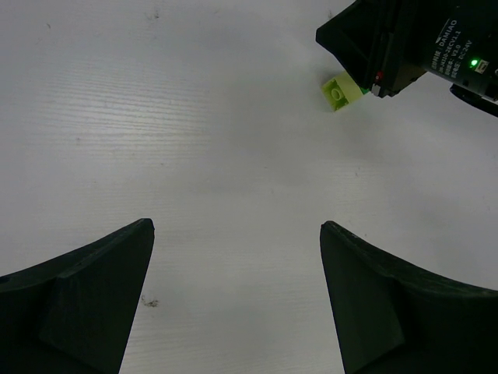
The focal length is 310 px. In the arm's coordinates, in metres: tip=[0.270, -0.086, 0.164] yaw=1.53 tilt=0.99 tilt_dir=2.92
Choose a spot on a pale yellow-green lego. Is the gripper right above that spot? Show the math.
Pale yellow-green lego: pixel (337, 93)
Going straight down, the gripper lands at: (200, 222)
Offset right in the picture: about 0.139 m
Offset up in the picture: about 0.135 m
Picture right, in the arm's axes = (cos(yaw), sin(yaw)) = (cos(1.53), sin(1.53)) = (0.041, 0.999)
Picture up, in the arm's axes = (-sin(yaw), cos(yaw)) = (-0.999, 0.041)
Move = offset right * picture right + offset up * picture up = 0.139 * (0.041, 0.999) + 0.135 * (-0.999, 0.041) = (-0.129, 0.144) m
New position = tip + move = (0.270, -0.086) + (-0.129, 0.144) = (0.141, 0.058) m
Distance to move = sqrt((-0.129)^2 + 0.144^2) = 0.193 m
Lined up (within 0.02 m)? 0.193 >= 0.02, so no
